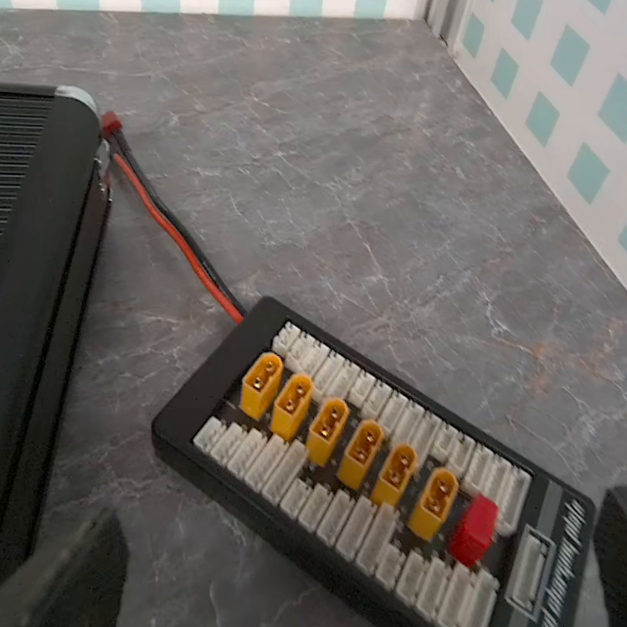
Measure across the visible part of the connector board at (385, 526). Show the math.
True span ≈ 6.9 cm
Edge pixels: (336, 592), (464, 421)
Apparent span = √((464 − 336)² + (592 − 421)²) = 214 px
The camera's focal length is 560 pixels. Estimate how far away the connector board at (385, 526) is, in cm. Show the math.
Distance = focal length × true span / apparent span = 560 × 6.9 / 214 = 18.1 cm
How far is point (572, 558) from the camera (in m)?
0.182
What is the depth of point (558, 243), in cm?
31.6
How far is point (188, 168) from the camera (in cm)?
30.4
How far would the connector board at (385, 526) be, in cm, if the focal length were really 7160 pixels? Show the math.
Distance = focal length × true span / apparent span = 7160 × 6.9 / 214 = 230.9 cm
